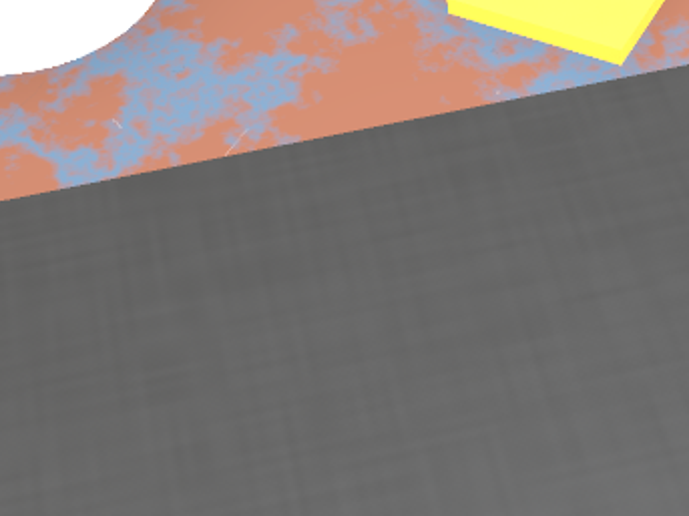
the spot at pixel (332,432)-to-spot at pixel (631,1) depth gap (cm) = 9.9
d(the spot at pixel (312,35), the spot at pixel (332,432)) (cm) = 16.9
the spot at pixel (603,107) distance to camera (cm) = 59.4
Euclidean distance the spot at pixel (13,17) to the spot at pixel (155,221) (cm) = 9.1
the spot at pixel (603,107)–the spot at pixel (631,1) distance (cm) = 4.6
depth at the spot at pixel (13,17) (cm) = 61.7
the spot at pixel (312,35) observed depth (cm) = 63.3
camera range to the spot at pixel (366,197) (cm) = 57.8
